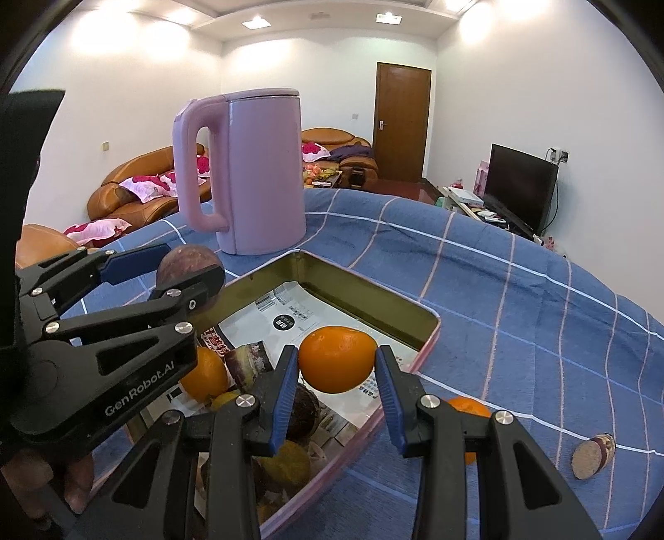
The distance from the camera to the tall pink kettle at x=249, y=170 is 26.2 cm.
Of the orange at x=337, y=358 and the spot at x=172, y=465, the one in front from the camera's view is the spot at x=172, y=465.
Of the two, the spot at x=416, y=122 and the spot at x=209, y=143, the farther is the spot at x=416, y=122.
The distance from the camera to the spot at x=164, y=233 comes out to 32.1 cm.
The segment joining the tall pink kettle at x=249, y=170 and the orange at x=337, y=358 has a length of 24.6 cm.
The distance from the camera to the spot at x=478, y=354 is 19.4 cm.
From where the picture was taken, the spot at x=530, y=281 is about 22.9 cm away.
